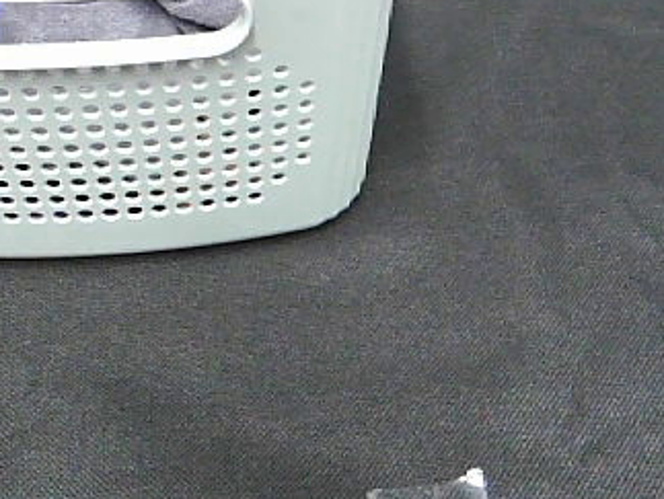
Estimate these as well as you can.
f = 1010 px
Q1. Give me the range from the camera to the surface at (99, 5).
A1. 13.4 inches

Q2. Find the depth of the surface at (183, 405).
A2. 16.2 inches

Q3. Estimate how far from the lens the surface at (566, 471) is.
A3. 15.8 inches

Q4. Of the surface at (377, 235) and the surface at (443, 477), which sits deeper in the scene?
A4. The surface at (377, 235)

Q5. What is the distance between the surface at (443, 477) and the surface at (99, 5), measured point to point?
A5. 8.5 inches

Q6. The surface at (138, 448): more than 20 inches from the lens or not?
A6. No

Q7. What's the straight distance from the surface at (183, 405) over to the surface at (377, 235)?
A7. 4.8 inches

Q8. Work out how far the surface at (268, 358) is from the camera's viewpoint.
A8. 16.8 inches

